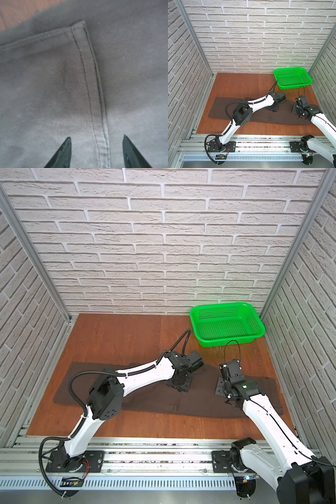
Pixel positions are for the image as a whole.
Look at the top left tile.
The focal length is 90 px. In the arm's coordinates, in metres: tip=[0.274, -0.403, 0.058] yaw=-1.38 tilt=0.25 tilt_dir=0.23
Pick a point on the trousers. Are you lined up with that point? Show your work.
Trousers: at (154, 72)
Spot straight below the gripper: (97, 118)
Gap right in the picture ≈ 0.071 m
Gap up in the picture ≈ 0.061 m
Picture right, in the arm's axes = (cos(yaw), sin(yaw)) = (cos(-1.38), sin(-1.38)) = (0.190, -0.982)
Picture up, in the arm's axes = (-sin(yaw), cos(yaw)) = (0.982, 0.190)
Move = gap right × picture right + gap up × picture up = 0.071 × (0.190, -0.982) + 0.061 × (0.982, 0.190) = (0.073, -0.058) m
Goal = tip + move = (0.274, -0.403) + (0.073, -0.058) = (0.347, -0.461) m
Length of the move = √(0.073² + (-0.058)²) = 0.093 m
Lined up (within 0.02 m)? 0.093 ≥ 0.02, so no
